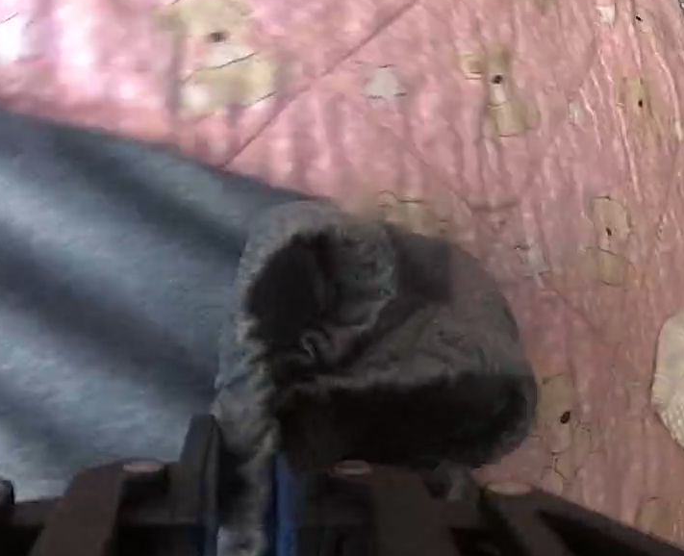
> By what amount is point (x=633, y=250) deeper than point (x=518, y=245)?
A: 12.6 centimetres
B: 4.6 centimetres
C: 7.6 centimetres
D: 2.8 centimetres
C
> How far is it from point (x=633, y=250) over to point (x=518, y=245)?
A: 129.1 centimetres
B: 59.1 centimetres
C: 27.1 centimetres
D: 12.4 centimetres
D
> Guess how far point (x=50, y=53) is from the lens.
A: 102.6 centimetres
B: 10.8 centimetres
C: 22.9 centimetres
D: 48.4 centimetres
C
